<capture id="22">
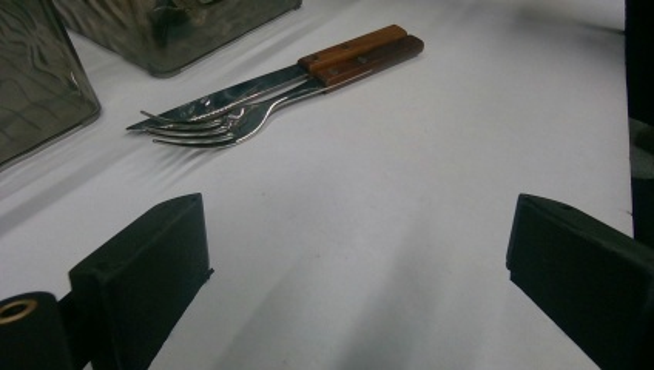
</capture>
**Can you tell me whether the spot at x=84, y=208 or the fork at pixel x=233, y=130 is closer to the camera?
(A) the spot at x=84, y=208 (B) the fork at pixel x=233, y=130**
A

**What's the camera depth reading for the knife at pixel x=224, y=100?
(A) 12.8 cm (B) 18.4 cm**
B

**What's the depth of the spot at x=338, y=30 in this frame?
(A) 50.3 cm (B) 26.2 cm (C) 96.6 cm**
B

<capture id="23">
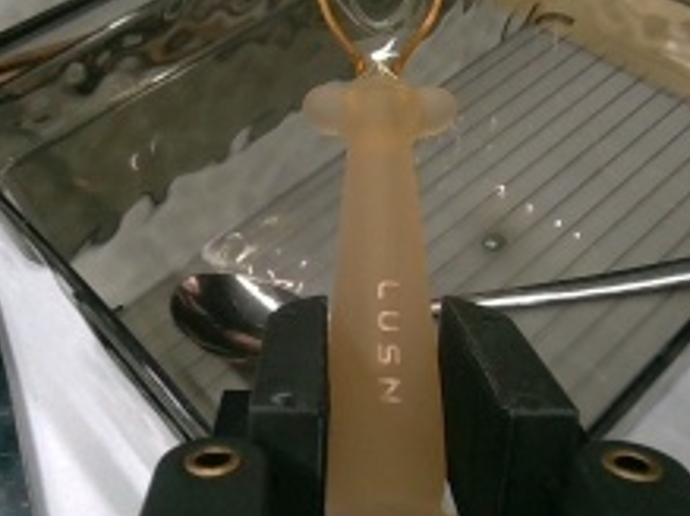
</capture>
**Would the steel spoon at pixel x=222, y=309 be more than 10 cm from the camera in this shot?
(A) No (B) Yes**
B

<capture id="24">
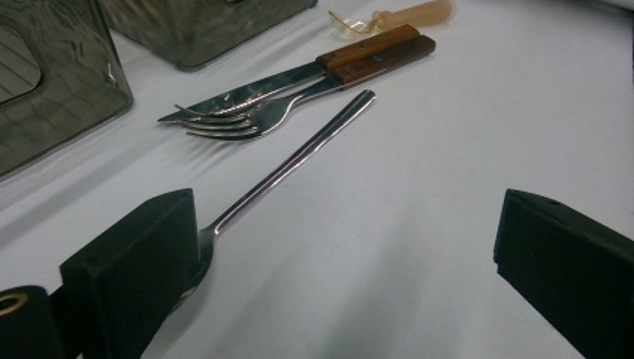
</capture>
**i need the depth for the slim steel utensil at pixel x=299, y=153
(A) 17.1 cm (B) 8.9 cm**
A

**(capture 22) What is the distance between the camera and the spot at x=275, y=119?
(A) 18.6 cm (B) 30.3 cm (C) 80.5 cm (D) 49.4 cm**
A

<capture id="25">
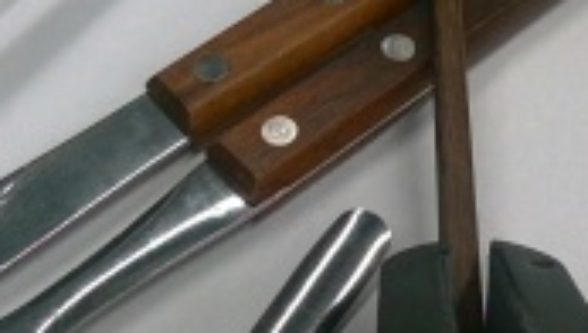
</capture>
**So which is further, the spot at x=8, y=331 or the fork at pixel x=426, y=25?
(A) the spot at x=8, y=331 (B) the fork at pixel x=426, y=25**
B

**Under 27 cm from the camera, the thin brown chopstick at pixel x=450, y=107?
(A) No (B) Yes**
B

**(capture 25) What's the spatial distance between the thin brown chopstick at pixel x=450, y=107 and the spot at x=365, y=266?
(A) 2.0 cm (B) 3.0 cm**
B

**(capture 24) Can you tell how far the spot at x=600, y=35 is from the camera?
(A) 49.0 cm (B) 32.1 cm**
B

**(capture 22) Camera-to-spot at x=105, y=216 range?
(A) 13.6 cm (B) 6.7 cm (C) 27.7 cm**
A

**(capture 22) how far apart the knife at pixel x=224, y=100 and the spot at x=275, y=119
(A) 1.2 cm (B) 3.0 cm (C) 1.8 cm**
B

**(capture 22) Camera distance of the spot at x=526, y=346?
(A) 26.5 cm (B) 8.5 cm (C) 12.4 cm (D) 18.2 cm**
C

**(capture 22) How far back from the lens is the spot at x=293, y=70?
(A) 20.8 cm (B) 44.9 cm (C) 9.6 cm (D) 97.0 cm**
A

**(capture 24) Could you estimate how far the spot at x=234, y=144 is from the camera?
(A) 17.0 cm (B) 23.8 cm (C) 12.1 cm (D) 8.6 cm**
A

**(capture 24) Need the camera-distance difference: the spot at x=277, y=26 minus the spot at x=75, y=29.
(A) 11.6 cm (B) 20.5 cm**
A

